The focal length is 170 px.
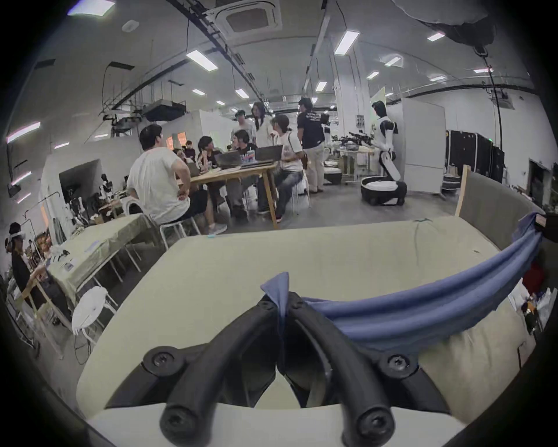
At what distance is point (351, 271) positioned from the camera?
55.3cm

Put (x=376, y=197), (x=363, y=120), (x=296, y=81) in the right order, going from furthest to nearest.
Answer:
(x=296, y=81), (x=363, y=120), (x=376, y=197)

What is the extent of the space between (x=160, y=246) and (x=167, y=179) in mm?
873

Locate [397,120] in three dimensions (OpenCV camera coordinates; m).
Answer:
(2.156, -1.905, 2.130)

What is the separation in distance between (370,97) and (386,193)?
4377 mm

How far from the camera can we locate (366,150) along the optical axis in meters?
2.892

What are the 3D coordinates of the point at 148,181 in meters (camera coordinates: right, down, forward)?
(-1.091, -0.355, 1.073)

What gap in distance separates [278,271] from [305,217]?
5.080 feet

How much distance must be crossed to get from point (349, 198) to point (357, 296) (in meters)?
2.373

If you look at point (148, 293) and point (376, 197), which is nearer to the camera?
point (148, 293)

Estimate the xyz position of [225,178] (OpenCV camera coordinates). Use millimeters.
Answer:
(-519, -440, 1502)

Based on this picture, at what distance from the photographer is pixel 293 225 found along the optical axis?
1.933 meters

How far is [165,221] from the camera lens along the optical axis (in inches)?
50.25

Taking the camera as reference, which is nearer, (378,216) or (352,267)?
(352,267)

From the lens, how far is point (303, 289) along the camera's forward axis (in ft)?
1.703

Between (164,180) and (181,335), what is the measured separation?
4.014 ft

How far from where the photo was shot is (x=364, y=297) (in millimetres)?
444

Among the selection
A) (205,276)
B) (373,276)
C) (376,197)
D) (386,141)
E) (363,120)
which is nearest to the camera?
(373,276)

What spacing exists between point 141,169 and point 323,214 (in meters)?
2.091

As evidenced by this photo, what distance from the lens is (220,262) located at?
2.309 ft

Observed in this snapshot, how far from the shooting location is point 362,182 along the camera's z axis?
235.9 cm

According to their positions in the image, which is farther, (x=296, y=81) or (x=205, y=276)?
(x=296, y=81)

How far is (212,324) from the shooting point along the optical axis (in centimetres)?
42.0
